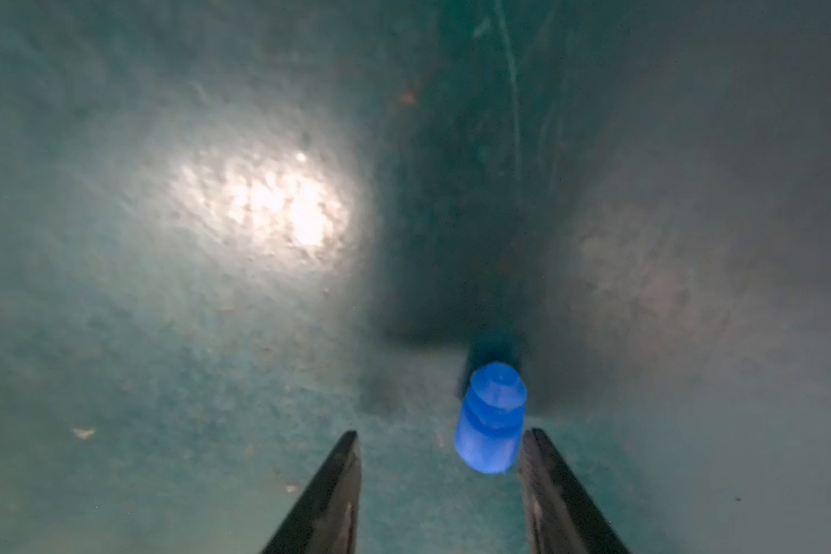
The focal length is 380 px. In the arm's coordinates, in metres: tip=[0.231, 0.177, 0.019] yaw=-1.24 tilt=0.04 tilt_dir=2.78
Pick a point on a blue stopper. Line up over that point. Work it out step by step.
Blue stopper: pixel (493, 408)
Spot straight below the gripper: (440, 421)
Gap right in the picture ≈ 0.012 m
Gap up in the picture ≈ 0.017 m
Picture right, in the arm's axes = (cos(yaw), sin(yaw)) = (cos(-1.24), sin(-1.24)) = (0.325, -0.946)
Picture up, in the arm's axes = (-sin(yaw), cos(yaw)) = (0.946, 0.325)
Move = gap right · picture right + gap up · picture up = 0.012 · (0.325, -0.946) + 0.017 · (0.946, 0.325) = (0.020, -0.006) m
New position = tip + move = (0.231, 0.177) + (0.020, -0.006) = (0.251, 0.171) m
Distance to move = √(0.020² + (-0.006)²) = 0.021 m
Lined up before moving (within 0.02 m)? 0.021 ≥ 0.02, so no
